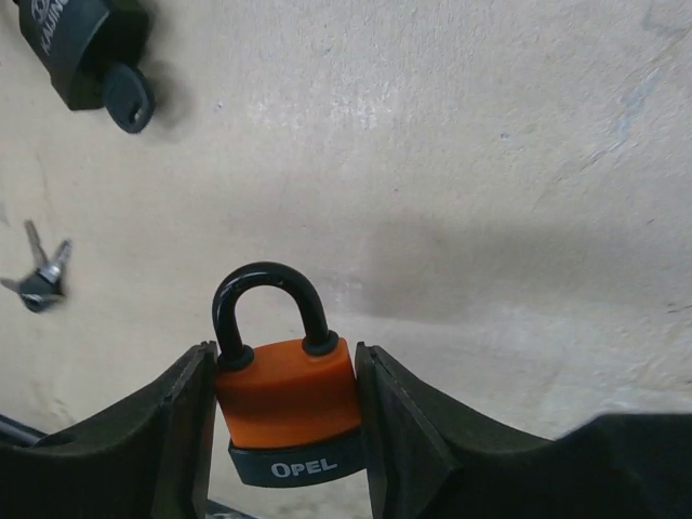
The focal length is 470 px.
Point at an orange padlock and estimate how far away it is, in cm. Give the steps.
Location: (285, 381)
Opposite edges: (267, 262), (300, 486)
Size in the image = √((300 − 267)² + (486 − 262)²) = 226 px
Physical size ≈ 6.4 cm
Depth = focal length × physical size ÷ size in the image = 470 × 6.4 ÷ 226 = 13.3 cm
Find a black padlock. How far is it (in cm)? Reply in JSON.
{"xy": [85, 35], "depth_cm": 18.8}
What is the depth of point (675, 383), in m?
0.158
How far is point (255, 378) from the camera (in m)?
0.130
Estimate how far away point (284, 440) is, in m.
0.131
